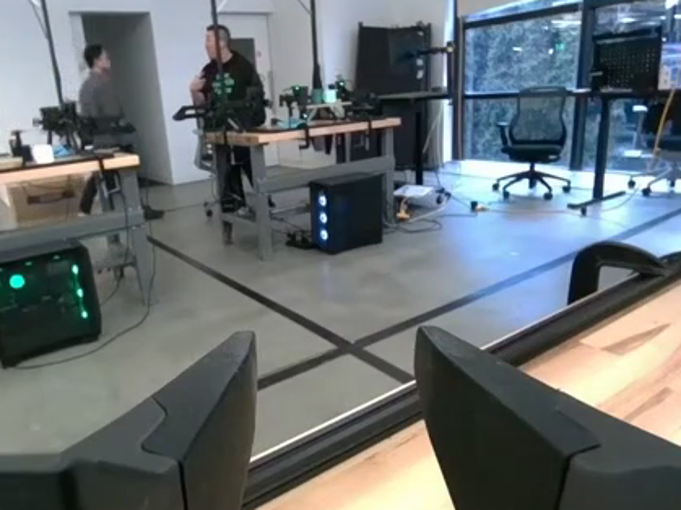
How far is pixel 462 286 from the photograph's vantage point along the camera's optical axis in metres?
2.87

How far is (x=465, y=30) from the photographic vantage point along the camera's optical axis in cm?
528.6

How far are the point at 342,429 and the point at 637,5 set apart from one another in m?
4.99

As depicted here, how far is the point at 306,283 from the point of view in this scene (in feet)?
9.87

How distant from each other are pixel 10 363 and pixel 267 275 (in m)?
1.46

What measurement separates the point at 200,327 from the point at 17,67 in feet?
9.73

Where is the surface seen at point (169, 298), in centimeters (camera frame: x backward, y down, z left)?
(-284.4, 24.0, 95.2)

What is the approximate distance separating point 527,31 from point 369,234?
2723mm

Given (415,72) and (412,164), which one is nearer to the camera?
(415,72)

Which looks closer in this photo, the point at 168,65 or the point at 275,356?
the point at 275,356

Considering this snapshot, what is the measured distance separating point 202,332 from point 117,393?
56.5 cm

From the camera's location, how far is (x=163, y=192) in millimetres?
5312

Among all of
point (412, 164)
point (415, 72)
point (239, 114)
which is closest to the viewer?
point (239, 114)

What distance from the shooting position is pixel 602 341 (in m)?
0.54

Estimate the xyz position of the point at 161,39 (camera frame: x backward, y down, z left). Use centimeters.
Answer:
(-495.8, -209.4, 174.2)

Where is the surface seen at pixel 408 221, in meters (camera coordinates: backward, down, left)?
(-4.169, -0.258, -0.514)

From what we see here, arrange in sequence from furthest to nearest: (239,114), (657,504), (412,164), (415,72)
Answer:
(412,164), (415,72), (239,114), (657,504)

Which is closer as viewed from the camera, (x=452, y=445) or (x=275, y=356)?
(x=452, y=445)

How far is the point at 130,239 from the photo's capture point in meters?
2.71

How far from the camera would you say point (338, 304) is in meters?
2.71

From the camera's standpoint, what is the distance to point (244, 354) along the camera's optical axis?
0.09 metres

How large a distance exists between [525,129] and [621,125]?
72.7 cm

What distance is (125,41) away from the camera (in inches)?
200.31
